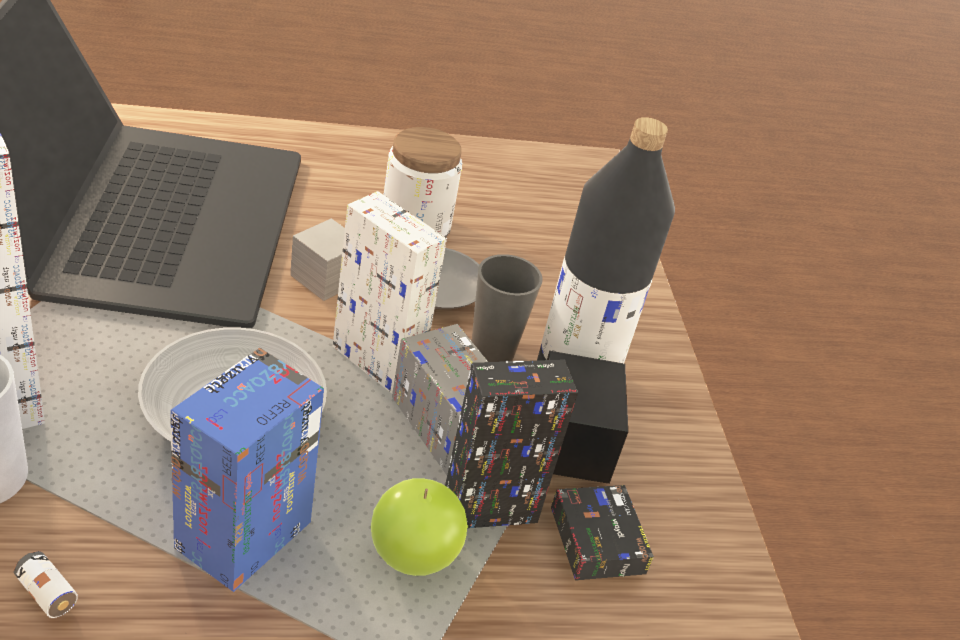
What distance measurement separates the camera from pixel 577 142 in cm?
322.2

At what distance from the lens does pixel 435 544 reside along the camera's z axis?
2.896ft

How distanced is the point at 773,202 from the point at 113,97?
189.2cm

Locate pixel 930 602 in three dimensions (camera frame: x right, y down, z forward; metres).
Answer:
(0.872, 0.547, 2.095)

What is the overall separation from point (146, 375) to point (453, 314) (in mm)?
348

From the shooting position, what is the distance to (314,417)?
85.5cm

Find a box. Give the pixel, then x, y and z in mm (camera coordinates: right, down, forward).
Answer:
(385, 284), at (-89, -34, 1022)

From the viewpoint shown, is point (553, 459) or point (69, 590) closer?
point (69, 590)

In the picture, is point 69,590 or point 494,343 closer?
point 69,590

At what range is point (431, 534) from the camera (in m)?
0.881

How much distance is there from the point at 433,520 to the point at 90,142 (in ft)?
2.234

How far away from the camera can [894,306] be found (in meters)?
2.842

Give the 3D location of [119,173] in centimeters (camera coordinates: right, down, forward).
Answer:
(-42.5, -17.3, 127.5)

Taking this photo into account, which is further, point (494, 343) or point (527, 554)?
point (494, 343)

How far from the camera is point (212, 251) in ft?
3.920

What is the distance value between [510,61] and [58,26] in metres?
2.424

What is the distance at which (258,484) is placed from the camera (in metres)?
0.828

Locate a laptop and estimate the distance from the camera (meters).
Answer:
(129, 192), 1.250 meters

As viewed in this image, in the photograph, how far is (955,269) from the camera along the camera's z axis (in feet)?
9.941
